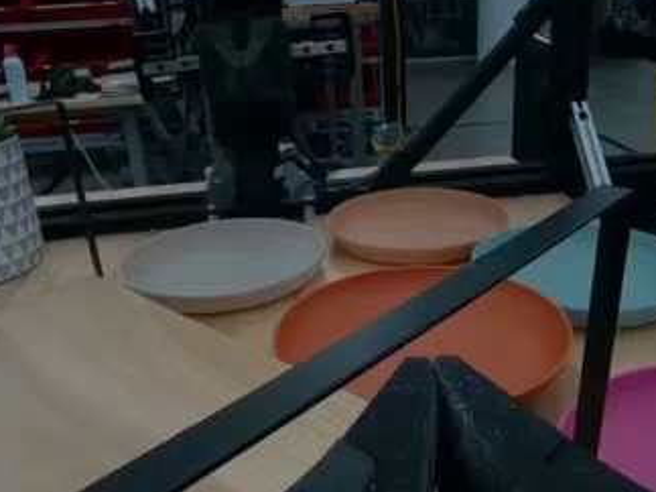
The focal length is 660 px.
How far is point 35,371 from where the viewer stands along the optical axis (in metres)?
0.390

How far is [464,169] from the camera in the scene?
832 mm

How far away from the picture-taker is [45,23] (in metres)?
3.632

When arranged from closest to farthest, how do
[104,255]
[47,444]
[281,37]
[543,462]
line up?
[543,462]
[47,444]
[281,37]
[104,255]

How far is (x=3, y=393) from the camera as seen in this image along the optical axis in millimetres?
371

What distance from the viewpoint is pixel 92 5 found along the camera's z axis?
3.628m

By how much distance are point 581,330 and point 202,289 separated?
322 millimetres

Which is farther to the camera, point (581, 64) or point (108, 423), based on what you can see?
point (581, 64)

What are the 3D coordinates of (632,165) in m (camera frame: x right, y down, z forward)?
(0.377, -0.099, 0.789)

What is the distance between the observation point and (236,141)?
731 mm

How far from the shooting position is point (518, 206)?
753mm

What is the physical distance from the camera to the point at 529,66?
0.785m

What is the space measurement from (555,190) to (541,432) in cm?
76.9

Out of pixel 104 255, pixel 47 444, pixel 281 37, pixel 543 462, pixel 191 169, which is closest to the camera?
pixel 543 462

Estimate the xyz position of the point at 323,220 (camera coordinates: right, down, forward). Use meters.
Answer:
(-0.003, -0.028, 0.749)

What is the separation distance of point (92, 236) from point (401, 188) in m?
0.344

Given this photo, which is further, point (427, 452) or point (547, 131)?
point (547, 131)

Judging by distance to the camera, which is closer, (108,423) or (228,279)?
(108,423)

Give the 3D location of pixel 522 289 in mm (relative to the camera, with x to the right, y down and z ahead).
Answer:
(144, 32, 474)

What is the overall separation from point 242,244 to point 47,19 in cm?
346.2

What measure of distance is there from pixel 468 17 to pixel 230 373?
494.8cm

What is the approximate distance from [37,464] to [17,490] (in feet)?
0.056

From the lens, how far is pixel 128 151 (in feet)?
10.019
